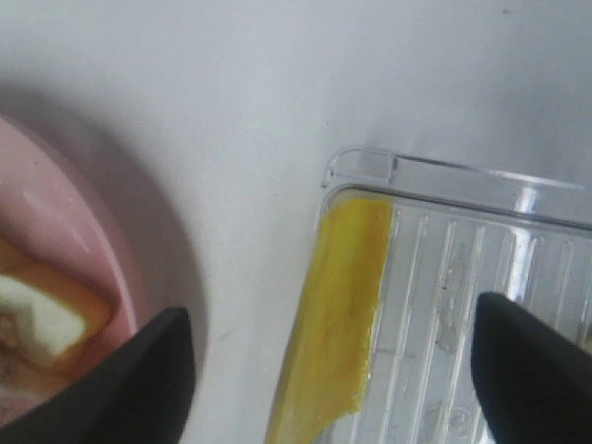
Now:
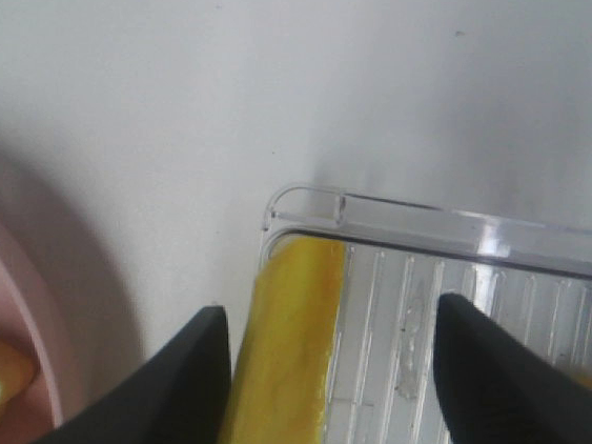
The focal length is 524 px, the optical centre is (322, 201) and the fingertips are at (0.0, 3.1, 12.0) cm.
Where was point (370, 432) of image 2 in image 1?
[411, 382]
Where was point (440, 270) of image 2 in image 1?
[481, 234]
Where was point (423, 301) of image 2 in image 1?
[463, 262]
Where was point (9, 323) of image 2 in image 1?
[98, 275]
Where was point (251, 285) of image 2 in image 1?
[310, 238]
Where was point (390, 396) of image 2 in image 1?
[430, 349]
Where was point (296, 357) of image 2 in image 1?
[345, 308]
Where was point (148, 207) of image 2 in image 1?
[213, 170]
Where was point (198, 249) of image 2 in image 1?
[258, 208]
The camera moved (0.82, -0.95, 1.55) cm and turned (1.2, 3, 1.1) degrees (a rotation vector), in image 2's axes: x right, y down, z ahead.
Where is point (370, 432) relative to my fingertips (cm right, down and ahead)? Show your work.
Match in image 1: (411, 382)
Lens distortion: small
Corrected for the turn = (411, 382) rotated by (-1.2, -3, -1.1) degrees = (387, 391)
Parallax in y = 391 − 432 = -41 px
Pixels from centre = 391 − 201 = 190 px
Depth = (focal length × move down − pixels from centre × move ahead) ÷ parallax = (524 × (-0.95) − 190 × 1.55) ÷ (-41) = (-497.8 − 294.5) ÷ (-41) = -792.3 ÷ (-41) = 19.3 cm
Right of the camera = (x − centre x) × depth ÷ focal length = (370 − 322) × 19.3 ÷ 524 = 1.8 cm
Down from the camera = (y − centre y) × depth ÷ focal length = (432 − 201) × 19.3 ÷ 524 = 8.5 cm
Offset = (right, down, depth) − fingertips = (1.8, 8.5, 19.3) − (0.0, 3.1, 12.0) = (1.8, 5.4, 7.3) cm
Would closing now pinch that exact spot? no
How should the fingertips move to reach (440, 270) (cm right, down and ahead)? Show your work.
Match in image 1: (481, 234)
Lens distortion: small
Corrected for the turn = (481, 234) rotated by (-1.2, -3, -1.1) degrees = (452, 242)
Parallax in y = 242 − 270 = -28 px
Pixels from centre = 242 − 201 = 41 px
Depth = (focal length × move down − pixels from centre × move ahead) ÷ parallax = (524 × (-0.95) − 41 × 1.55) ÷ (-28) = (-497.8 − 63.55) ÷ (-28) = -561.35 ÷ (-28) = 20.0 cm
Right of the camera = (x − centre x) × depth ÷ focal length = (440 − 322) × 20.0 ÷ 524 = 4.5 cm
Down from the camera = (y − centre y) × depth ÷ focal length = (270 − 201) × 20.0 ÷ 524 = 2.6 cm
Offset = (right, down, depth) − fingertips = (4.5, 2.6, 20.0) − (0.0, 3.1, 12.0) = (4.5, -0.5, 8.0) cm
Would closing now pinch that exact spot? no
